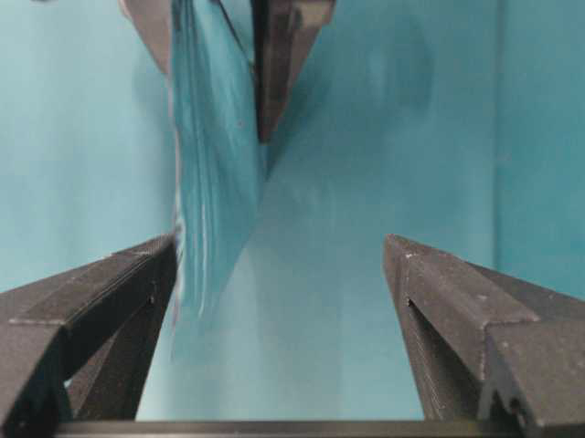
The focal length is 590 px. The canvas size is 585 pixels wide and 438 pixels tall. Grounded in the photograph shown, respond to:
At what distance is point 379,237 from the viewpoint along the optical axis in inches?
13.45

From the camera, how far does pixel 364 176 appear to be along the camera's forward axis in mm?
338

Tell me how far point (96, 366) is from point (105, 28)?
245mm

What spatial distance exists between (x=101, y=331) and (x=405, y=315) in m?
0.066

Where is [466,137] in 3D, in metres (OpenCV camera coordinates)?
(0.102, -0.052, 0.342)

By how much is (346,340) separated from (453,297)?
0.813 feet

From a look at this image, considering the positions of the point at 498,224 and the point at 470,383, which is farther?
the point at 498,224

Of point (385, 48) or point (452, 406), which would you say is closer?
point (452, 406)

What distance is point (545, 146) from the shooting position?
1.140 feet

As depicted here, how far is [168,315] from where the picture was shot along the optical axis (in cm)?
33.4

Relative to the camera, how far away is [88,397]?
119 mm

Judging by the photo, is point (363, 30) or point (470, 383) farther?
point (363, 30)

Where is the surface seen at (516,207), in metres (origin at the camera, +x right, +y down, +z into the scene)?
(0.134, -0.012, 0.348)

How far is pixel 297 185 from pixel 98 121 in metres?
0.114

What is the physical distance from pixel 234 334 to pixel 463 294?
24.9 centimetres

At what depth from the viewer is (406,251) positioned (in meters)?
0.132

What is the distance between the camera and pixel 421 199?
0.342 m

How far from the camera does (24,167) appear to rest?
0.321 m

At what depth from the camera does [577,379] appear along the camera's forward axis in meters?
0.077

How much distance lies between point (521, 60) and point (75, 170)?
0.259m

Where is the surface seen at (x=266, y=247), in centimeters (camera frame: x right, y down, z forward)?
(-1.3, 1.1, 33.6)
